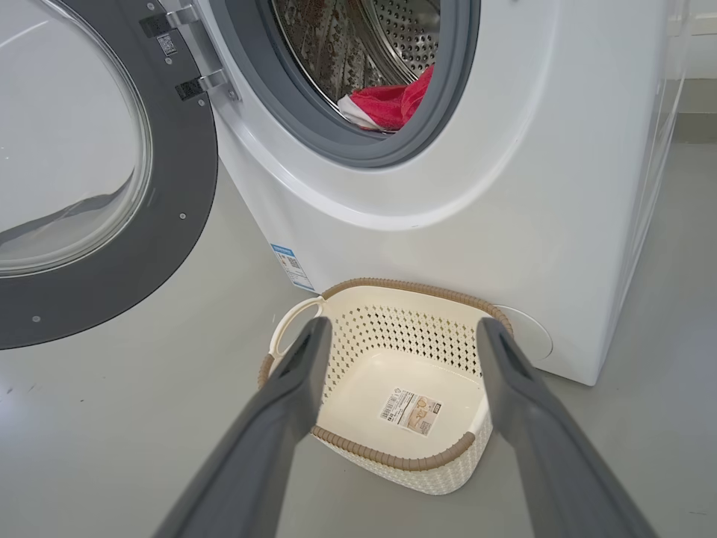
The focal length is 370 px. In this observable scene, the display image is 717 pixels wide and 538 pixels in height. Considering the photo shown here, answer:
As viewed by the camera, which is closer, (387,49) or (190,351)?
(387,49)

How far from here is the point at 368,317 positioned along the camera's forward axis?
55.9 centimetres

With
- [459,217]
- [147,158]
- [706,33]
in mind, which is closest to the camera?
[459,217]

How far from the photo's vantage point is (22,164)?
0.413 metres

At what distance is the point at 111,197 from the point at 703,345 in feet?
2.490

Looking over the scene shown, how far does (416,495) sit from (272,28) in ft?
1.925

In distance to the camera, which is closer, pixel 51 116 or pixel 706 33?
pixel 51 116

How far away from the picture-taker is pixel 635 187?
0.807 ft

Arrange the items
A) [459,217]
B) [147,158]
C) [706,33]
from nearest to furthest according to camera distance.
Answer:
[459,217], [147,158], [706,33]

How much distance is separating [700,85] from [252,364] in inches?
45.44

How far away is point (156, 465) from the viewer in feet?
1.841

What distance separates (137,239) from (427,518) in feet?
1.557

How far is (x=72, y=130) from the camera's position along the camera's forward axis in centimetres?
42.1

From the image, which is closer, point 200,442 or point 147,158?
point 147,158

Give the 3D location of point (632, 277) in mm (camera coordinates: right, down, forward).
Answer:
(429, 14, 536)

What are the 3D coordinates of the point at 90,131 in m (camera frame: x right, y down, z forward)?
(-0.296, -0.152, 0.426)

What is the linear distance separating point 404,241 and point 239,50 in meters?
0.300

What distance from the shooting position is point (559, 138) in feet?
0.849

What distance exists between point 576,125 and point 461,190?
12.8 cm

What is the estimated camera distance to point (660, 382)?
0.412 meters

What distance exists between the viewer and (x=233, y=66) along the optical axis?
0.465m

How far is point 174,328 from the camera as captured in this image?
0.811 meters

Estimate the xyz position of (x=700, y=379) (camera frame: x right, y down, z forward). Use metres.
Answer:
(0.410, 0.134, 0.398)
